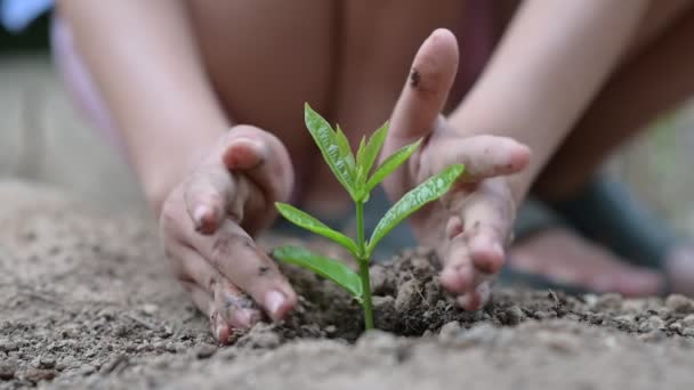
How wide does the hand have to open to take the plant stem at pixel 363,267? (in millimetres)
approximately 4 mm
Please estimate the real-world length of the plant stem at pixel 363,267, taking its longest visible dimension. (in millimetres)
approximately 58 mm
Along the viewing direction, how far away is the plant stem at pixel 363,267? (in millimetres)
approximately 552 mm
